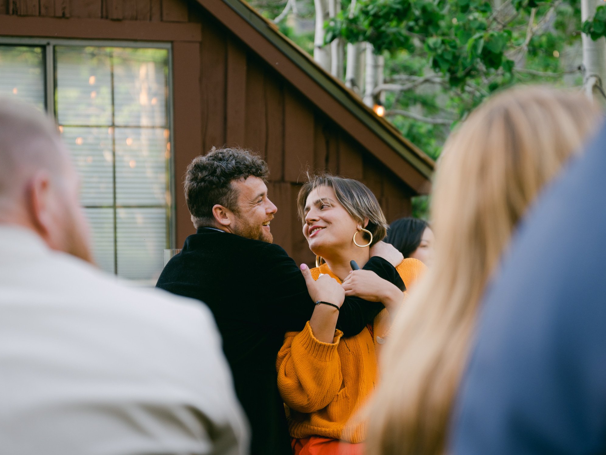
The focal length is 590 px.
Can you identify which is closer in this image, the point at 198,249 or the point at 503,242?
the point at 503,242

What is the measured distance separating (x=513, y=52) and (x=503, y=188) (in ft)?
27.4

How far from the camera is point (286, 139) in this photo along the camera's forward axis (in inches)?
215

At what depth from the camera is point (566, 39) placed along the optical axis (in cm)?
1292

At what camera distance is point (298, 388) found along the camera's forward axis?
8.98 ft

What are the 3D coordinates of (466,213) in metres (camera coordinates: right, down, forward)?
(0.34, -0.03, 1.20)

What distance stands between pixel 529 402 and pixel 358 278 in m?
2.04

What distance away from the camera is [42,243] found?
129 cm

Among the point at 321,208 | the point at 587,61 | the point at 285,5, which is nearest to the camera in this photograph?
the point at 321,208

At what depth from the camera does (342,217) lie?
3223 millimetres

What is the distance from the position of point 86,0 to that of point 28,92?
3.14 feet

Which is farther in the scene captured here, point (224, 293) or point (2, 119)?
point (224, 293)

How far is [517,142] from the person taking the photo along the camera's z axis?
1.20 metres

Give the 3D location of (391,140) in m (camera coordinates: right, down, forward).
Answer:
(0.82, -0.80, 5.41)

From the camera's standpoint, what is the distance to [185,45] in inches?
207

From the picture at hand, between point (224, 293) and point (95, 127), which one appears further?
point (95, 127)

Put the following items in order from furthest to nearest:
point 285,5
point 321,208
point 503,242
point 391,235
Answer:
point 285,5 > point 391,235 > point 321,208 > point 503,242

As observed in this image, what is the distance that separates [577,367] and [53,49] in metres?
5.32

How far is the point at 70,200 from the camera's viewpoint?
4.51 ft

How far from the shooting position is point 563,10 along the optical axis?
13.3 m

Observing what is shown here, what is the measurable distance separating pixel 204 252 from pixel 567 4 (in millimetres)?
12993

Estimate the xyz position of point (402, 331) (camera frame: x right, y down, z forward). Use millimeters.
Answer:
(212, 219, 1240)

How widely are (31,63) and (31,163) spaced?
443 cm
